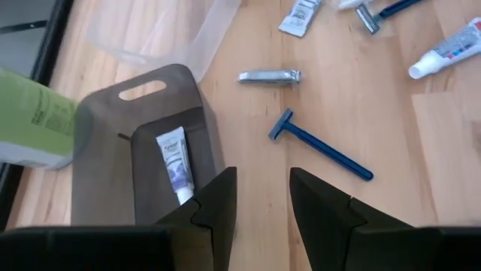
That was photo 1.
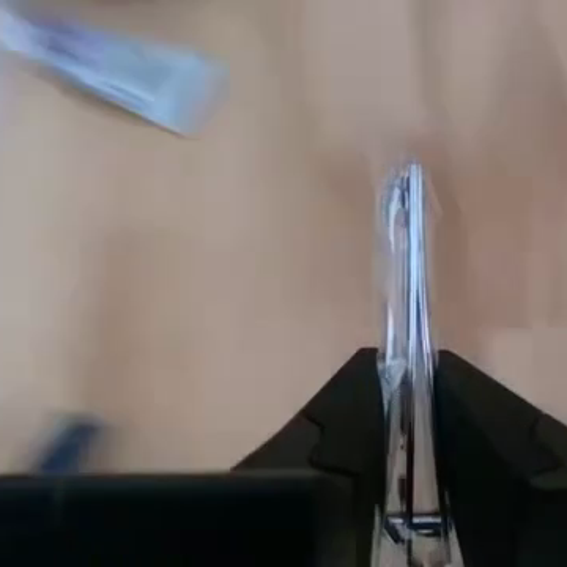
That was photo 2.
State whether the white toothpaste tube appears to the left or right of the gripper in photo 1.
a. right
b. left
a.

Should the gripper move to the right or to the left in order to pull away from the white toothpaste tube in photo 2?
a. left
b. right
b.

